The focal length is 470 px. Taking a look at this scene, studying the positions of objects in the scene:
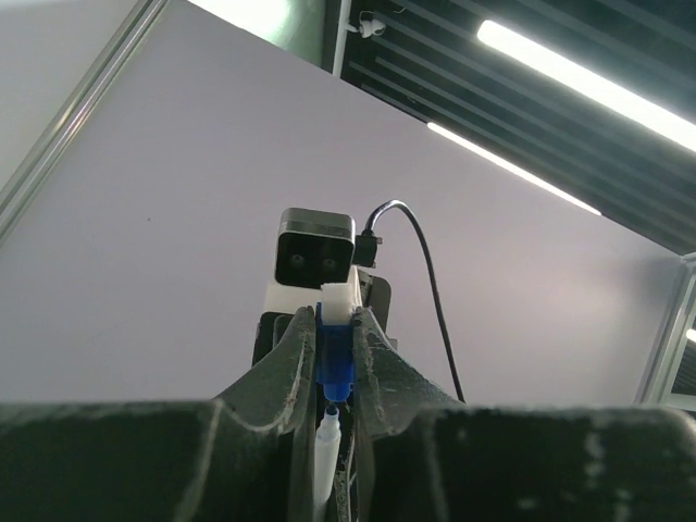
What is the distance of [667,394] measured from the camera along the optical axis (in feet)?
2.46

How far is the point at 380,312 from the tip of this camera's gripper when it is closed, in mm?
199

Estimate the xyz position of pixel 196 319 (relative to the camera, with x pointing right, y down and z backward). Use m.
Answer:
(-0.231, 0.088, -0.704)

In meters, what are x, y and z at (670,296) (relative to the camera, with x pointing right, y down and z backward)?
(0.554, 0.061, -0.804)

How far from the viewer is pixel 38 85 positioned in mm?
664

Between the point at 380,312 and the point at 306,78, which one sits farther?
the point at 306,78

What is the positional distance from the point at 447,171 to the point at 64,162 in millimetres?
621

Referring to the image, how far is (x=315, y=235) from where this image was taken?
0.25 metres

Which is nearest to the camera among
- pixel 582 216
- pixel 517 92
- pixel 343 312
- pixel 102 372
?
pixel 343 312

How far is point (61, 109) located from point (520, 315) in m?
0.81

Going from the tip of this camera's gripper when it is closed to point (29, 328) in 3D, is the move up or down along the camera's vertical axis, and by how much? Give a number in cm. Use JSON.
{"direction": "down", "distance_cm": 8.1}

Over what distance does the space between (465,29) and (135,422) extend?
2.25 metres

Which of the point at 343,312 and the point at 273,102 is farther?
the point at 273,102

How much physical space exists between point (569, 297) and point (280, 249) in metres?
0.68

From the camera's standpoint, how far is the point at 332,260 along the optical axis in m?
0.26

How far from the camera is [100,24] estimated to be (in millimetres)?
726

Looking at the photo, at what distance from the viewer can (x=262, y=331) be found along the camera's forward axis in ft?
0.82

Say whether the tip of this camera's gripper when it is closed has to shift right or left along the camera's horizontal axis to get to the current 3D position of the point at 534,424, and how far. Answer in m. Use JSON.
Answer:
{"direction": "right", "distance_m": 0.017}

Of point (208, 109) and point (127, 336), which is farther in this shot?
point (208, 109)

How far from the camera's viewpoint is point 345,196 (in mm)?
770

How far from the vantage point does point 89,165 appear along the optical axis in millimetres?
729

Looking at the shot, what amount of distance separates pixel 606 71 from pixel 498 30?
45.2cm

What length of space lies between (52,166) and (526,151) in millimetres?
2397

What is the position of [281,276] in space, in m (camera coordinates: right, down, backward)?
(-0.037, 0.009, -0.258)

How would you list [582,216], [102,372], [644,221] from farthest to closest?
[644,221], [582,216], [102,372]

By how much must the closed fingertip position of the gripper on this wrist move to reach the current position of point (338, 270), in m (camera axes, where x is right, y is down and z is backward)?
(-0.002, -0.013, -0.110)

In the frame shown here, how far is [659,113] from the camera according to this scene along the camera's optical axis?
1.84 metres
